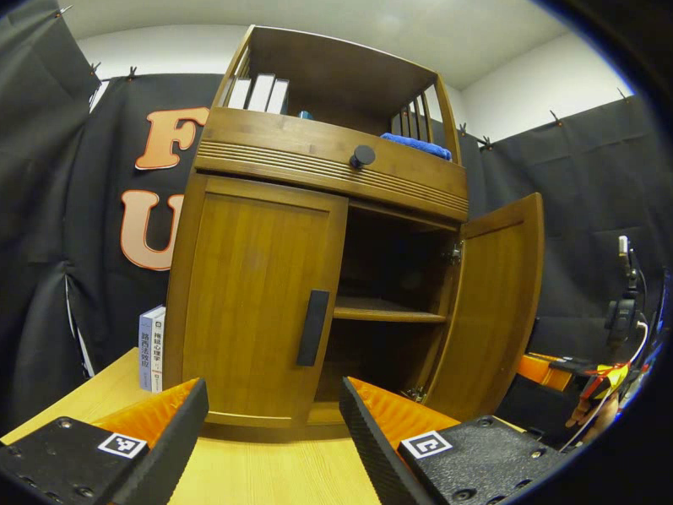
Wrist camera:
Q: please estimate depth for the spot at pixel [396, 383]
Roughly is fine.
A: 67cm
Q: At what distance from the camera does the spot at pixel [417, 210] appear? Roughly is fine.
A: 52cm
Q: Is the spot at pixel [221, 235] less than 27cm away from where the picture was taken?
A: no
Q: What's the depth to the spot at pixel [297, 67]? Roughly is fine.
A: 69cm
Q: Say how far the spot at pixel [327, 359] is from the spot at pixel [417, 210]. Roughly is fine.
A: 65cm
Q: Is the spot at pixel [420, 171] less than 34cm from the camera?
A: no
Q: Estimate the distance from the camera to the spot at pixel [327, 359]. Roughly is fine.
A: 87cm
Q: What distance separates the spot at pixel [131, 391] from the camera? Roughly is fine.
A: 44cm
